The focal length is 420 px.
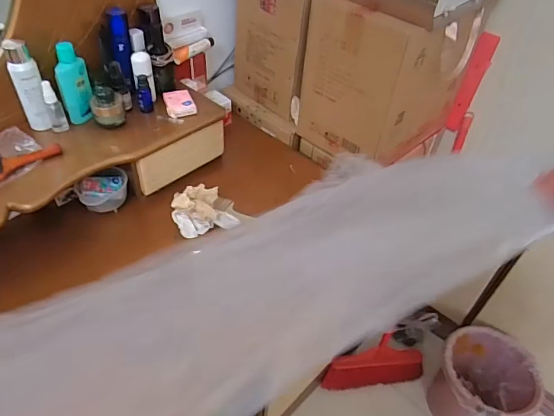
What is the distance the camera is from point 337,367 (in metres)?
1.412

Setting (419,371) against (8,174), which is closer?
(8,174)

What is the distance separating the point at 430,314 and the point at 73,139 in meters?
1.258

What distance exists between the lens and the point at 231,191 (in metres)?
1.021

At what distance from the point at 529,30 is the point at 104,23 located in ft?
3.008

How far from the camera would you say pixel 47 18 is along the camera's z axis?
73.5 cm

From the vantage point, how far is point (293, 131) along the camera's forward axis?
1.043 meters

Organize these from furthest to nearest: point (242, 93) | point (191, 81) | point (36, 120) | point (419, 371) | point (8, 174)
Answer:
point (419, 371), point (242, 93), point (191, 81), point (36, 120), point (8, 174)

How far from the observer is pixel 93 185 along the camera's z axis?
819 millimetres

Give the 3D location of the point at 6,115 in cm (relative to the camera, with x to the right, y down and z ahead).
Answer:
(-51.0, -17.4, 77.0)

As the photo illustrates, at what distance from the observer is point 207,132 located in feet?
2.983

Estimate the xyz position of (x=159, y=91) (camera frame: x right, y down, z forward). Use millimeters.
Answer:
(-258, -254, 904)

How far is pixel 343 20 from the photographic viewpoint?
795 millimetres

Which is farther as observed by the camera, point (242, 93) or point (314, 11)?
point (242, 93)

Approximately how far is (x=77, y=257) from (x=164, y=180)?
0.230 meters

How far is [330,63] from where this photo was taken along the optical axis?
0.856 metres

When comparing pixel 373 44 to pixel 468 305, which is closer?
pixel 373 44

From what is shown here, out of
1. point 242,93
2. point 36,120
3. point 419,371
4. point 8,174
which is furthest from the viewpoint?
point 419,371

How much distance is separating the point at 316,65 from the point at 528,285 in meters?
1.028

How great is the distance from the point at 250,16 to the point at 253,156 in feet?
1.097

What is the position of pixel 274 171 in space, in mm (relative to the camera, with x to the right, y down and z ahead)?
(-6, -91, 1053)

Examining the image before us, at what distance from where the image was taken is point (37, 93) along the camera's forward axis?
2.442 ft

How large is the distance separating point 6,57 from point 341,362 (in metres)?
1.250
